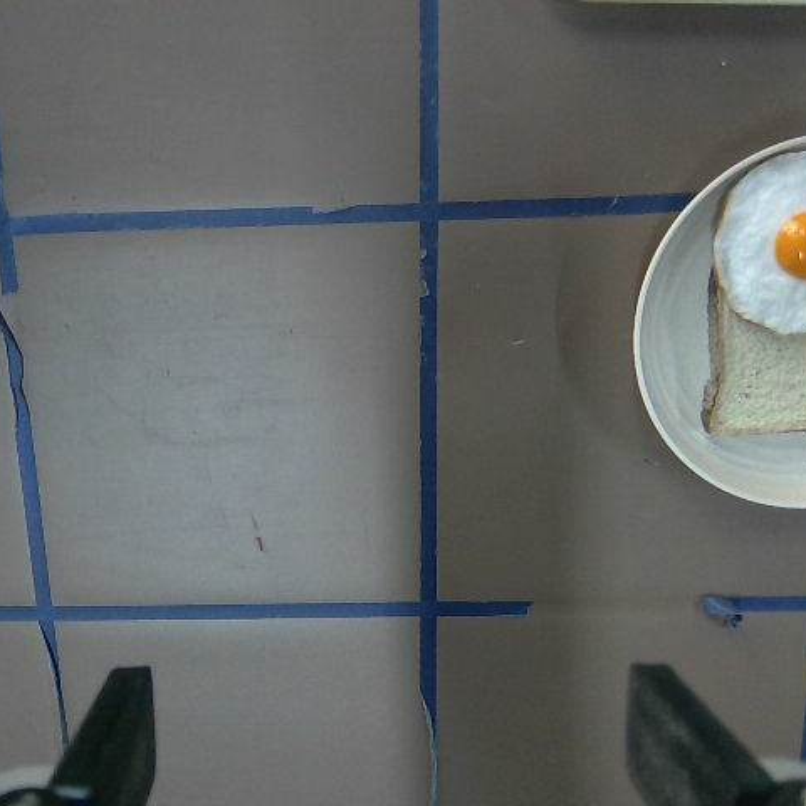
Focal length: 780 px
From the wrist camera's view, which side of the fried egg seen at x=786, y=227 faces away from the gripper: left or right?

Right

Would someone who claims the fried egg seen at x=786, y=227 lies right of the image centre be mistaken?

No

